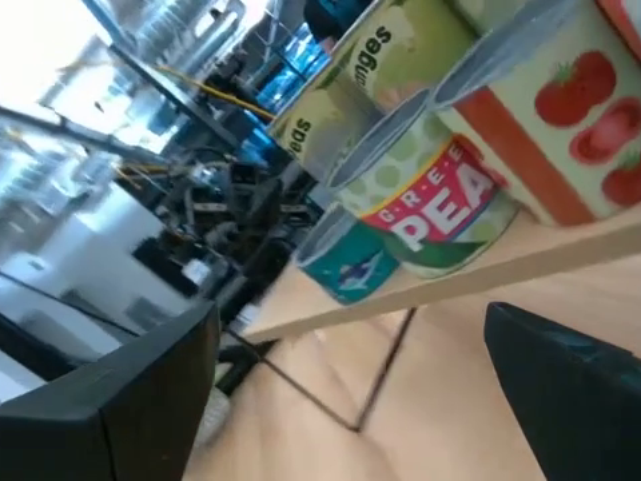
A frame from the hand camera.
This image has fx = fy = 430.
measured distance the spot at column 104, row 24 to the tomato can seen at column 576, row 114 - 4.5 m
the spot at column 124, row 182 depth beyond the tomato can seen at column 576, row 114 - 4.3 m
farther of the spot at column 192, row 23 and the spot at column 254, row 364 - the spot at column 192, row 23
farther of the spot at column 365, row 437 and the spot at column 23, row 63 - the spot at column 23, row 63
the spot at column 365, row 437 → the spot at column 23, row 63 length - 4.0 m
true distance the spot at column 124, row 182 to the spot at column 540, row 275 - 4.7 m
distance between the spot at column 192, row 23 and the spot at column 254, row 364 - 4.9 m
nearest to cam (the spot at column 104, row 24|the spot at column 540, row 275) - the spot at column 540, row 275
